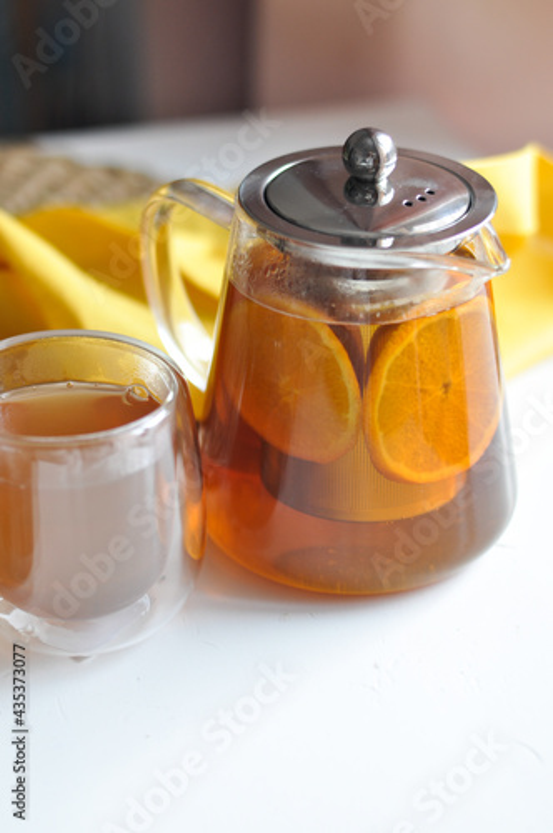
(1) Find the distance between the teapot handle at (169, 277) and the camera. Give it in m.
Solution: About 0.592m from the camera.
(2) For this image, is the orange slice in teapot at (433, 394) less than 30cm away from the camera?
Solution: no
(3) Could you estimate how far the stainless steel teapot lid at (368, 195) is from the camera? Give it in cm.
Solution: About 49.6cm from the camera.
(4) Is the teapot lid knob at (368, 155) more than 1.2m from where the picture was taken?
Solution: no
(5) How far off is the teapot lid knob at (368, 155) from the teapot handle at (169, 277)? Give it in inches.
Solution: Close to 5.0in.
